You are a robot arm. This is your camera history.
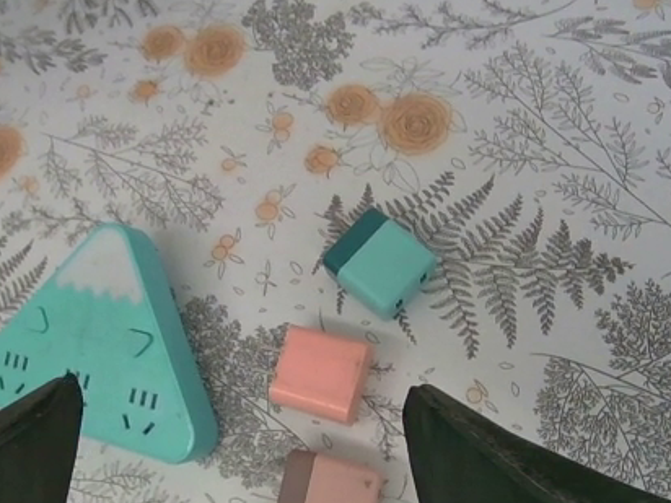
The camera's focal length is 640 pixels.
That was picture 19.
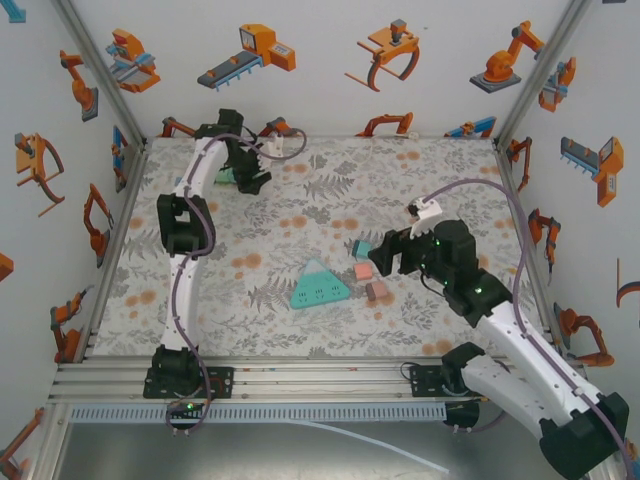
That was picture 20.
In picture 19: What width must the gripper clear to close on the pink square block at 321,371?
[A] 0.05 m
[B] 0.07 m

A

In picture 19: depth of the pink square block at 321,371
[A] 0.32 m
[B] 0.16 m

A

